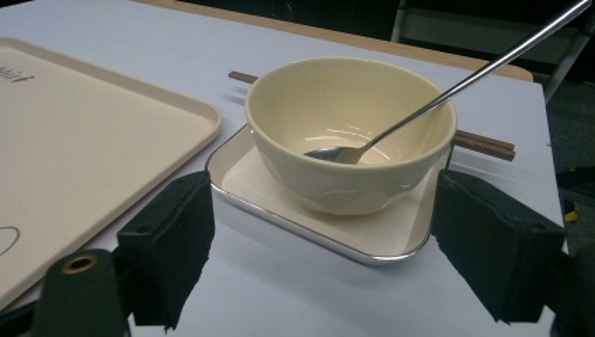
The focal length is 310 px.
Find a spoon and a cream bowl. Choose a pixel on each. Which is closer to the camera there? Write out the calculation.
Spoon: pixel (344, 155), depth ~ 20.9 cm
Cream bowl: pixel (323, 103), depth ~ 23.2 cm
Compare the depths: 20.9 < 23.2
Closer to the camera: spoon
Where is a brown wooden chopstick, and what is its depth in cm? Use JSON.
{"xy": [490, 146], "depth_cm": 21.9}
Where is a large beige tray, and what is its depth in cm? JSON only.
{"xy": [100, 132], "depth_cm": 26.1}
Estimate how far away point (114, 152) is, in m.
0.243
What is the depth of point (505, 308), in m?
0.068
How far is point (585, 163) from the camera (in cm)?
126.4
